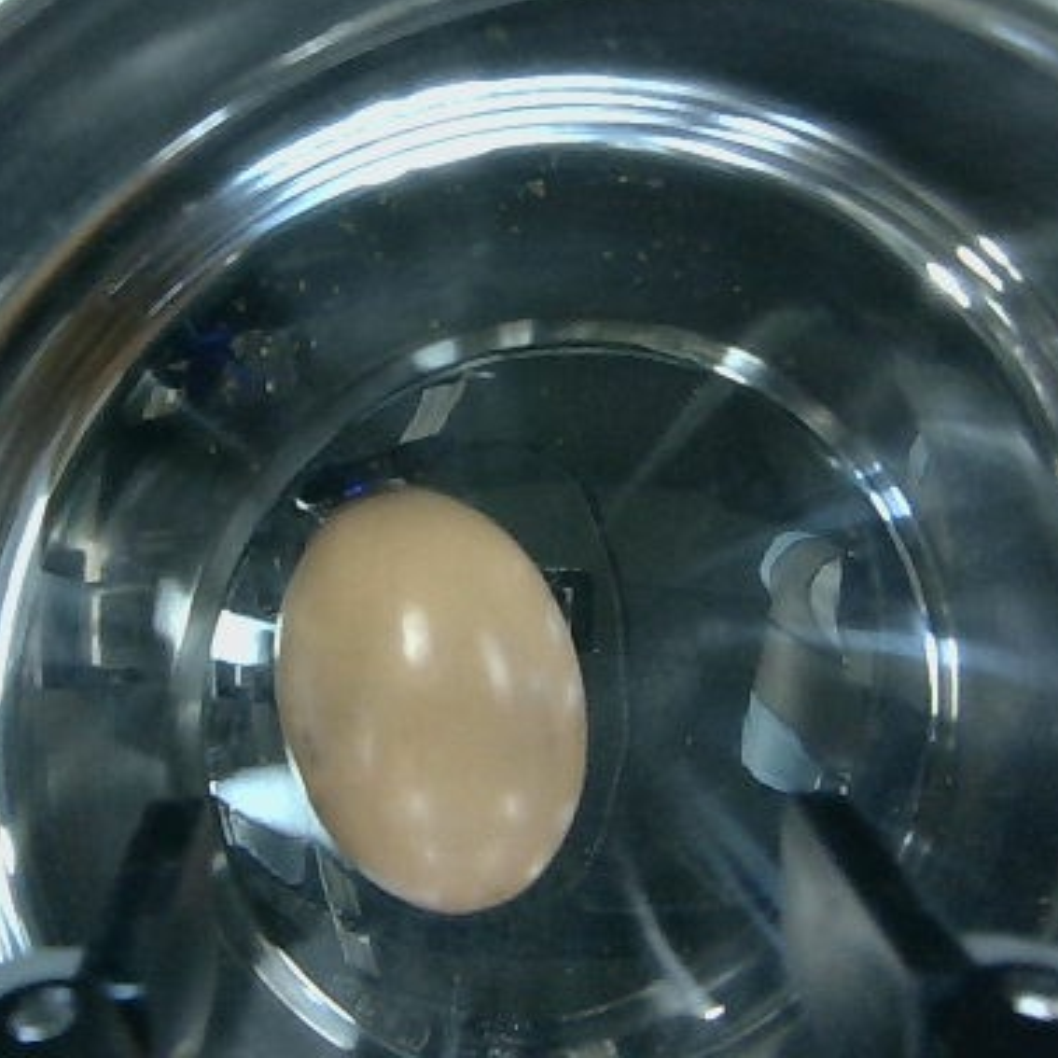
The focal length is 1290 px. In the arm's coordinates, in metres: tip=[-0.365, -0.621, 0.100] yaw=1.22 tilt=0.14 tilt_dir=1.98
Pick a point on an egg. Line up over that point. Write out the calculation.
Egg: at (429, 678)
Going straight down, the gripper lands at: (470, 813)
Offset right in the image: about -0.004 m
Offset up in the image: about 0.018 m
Image right, in the arm's axes = (cos(yaw), sin(yaw)) = (cos(1.22), sin(1.22)) = (0.344, 0.939)
Image up, in the arm's axes = (-sin(yaw), cos(yaw)) = (-0.939, 0.344)
Move = offset right * image right + offset up * image up = -0.004 * (0.344, 0.939) + 0.018 * (-0.939, 0.344) = (-0.018, 0.002) m
Goal = tip + move = (-0.365, -0.621) + (-0.018, 0.002) = (-0.383, -0.619) m
Length of the move = sqrt((-0.018)^2 + 0.002^2) = 0.018 m
Lined up before moving (within 0.02 m)? 0.018 < 0.02, so yes
